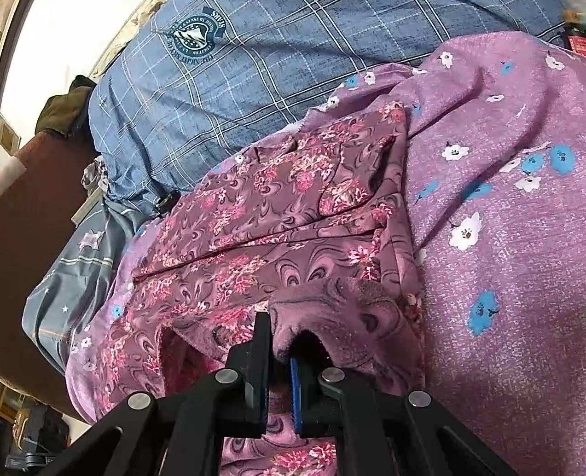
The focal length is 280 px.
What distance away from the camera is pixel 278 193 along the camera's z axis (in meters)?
0.307

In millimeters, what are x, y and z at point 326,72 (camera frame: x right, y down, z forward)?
(58, -265, 399)

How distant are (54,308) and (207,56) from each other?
60.8 centimetres

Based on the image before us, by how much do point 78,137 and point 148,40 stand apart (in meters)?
0.502

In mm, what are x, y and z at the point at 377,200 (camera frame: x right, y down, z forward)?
(60, -26, 195)

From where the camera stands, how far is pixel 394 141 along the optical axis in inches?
9.66

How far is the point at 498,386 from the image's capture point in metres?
0.090

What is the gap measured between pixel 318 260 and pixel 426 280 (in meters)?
0.080

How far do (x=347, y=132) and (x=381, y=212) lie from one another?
0.555 ft

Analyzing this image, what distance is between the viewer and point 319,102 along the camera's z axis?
1.407ft

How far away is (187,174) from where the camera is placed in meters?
0.591

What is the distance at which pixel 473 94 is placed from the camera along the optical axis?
245 millimetres

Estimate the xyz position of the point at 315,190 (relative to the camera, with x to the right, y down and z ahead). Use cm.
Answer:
(2.2, -4.5, 26.9)

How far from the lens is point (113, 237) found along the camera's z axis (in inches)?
22.32

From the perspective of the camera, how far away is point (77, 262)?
0.516 metres

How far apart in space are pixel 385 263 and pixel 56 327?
0.601 metres

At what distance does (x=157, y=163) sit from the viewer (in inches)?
23.66

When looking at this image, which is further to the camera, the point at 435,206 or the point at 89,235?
the point at 89,235

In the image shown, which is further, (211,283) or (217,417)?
(211,283)

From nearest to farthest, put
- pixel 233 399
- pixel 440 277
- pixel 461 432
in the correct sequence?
pixel 461 432, pixel 233 399, pixel 440 277

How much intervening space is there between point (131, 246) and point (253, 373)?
565 millimetres

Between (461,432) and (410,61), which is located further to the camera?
(410,61)

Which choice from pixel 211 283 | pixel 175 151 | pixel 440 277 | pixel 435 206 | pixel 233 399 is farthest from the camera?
pixel 175 151
